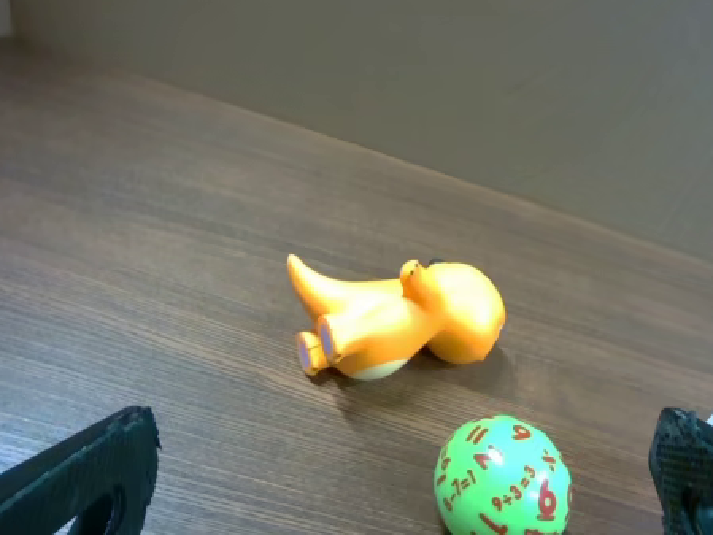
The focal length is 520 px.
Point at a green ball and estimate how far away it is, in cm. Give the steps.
Location: (504, 484)
Edges: (434, 475), (569, 475)
Apparent size = 569 - 434 = 135 px
Real size ≈ 6.3 cm
Distance = focal length × real size / apparent size = 520 × 6.3 / 135 = 24.3 cm
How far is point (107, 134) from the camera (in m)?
0.49
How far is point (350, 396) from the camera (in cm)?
31.4
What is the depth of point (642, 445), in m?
0.35
